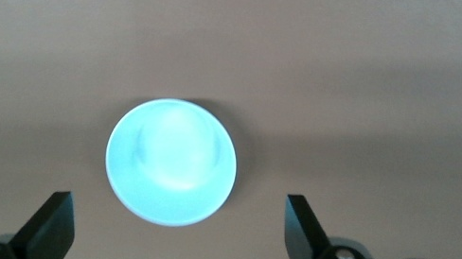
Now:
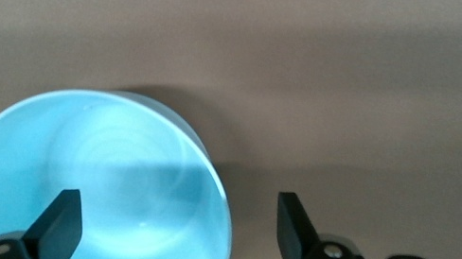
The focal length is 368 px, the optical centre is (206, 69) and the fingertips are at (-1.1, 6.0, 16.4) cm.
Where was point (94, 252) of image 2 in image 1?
[159, 187]
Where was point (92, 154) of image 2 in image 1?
[162, 133]
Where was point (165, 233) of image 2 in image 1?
[198, 176]
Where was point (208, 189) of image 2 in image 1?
[225, 151]
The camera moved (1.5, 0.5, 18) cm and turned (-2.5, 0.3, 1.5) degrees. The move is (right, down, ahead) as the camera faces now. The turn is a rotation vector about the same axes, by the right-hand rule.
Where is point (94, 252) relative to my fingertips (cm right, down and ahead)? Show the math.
Match in image 1: (159, 187)
Lens distortion: small
Without the rotation = (159, 187) rotated by (2.5, -0.3, -1.5) degrees = (161, 171)
Disparity in y = 171 - 252 = -81 px
Pixels from centre = 171 - 69 = 102 px
Depth = (focal length × move down - pixels from centre × move ahead) / disparity = (368 × 0.5 - 102 × 18) / (-81) = (184 - 1836) / (-81) = -1652 / (-81) = 20.4 cm
Right of the camera ≈ -6.4 cm
Down from the camera ≈ 10.3 cm
From the fingertips = (right, down, depth) - fingertips = (-6.4, 10.3, 20.4) - (-1.1, 6.0, 16.4) = (-5.3, 4.3, 4.0) cm
Between the fingers? no
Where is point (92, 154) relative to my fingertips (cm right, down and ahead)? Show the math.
Match in image 1: (162, 133)
Lens distortion: small
Without the rotation = (162, 133) rotated by (2.5, -0.3, -1.5) degrees = (162, 118)
Disparity in x = 162 - 92 = 70 px
Pixels from centre = 162 - 206 = -44 px
Depth = (focal length × move right - pixels from centre × move ahead) / disparity = (368 × 1.5 - (-44) × 18) / 70 = (552 - (-792)) / 70 = 1344 / 70 = 19.2 cm
Right of the camera = (x - centre x) × depth / focal length = (92 - 206) × 19.2 / 368 = -5.9 cm
Down from the camera = (y - centre y) × depth / focal length = (154 - 69) × 19.2 / 368 = 4.4 cm
From the fingertips = (right, down, depth) - fingertips = (-5.9, 4.4, 19.2) - (-1.1, 6.0, 16.4) = (-4.8, -1.6, 2.8) cm
Between the fingers? no
